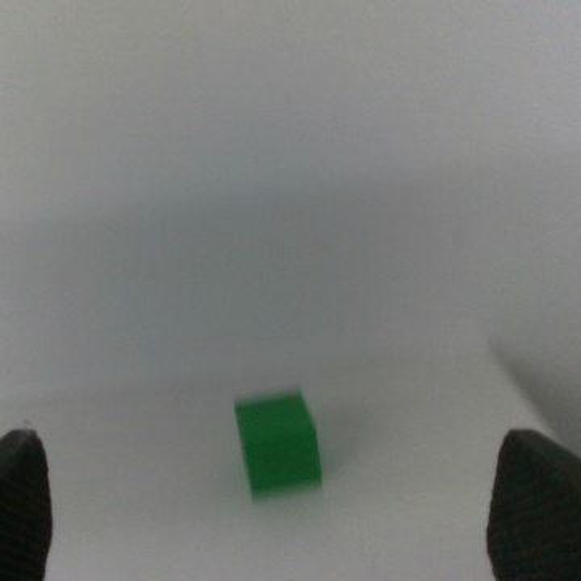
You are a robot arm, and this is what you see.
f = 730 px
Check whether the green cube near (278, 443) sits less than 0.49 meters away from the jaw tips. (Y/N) Y.
